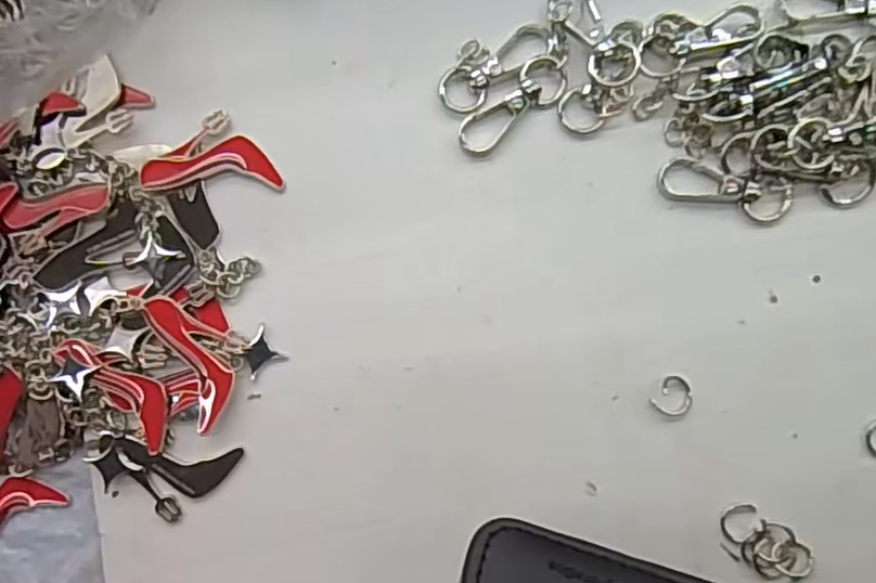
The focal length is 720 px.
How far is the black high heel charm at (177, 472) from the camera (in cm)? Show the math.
Endpoints: (113, 449), (242, 459)
True size ≈ 4.3 cm
Size in pixels = √((242 - 113)² + (459 - 449)²) = 129 px
Distance = focal length × true size / size in pixels = 720 × 4.3 / 129 = 24.0 cm
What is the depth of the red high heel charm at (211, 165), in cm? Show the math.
Endpoints: (139, 177), (282, 177)
True size ≈ 4.8 cm
Size in pixels = 282 - 139 = 143 px
Distance = focal length × true size / size in pixels = 720 × 4.8 / 143 = 24.2 cm
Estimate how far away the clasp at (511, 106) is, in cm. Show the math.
Endpoints: (462, 150), (563, 62)
True size ≈ 4.4 cm
Size in pixels = √((563 - 462)² + (150 - 62)²) = 134 px
Distance = focal length × true size / size in pixels = 720 × 4.4 / 134 = 23.6 cm
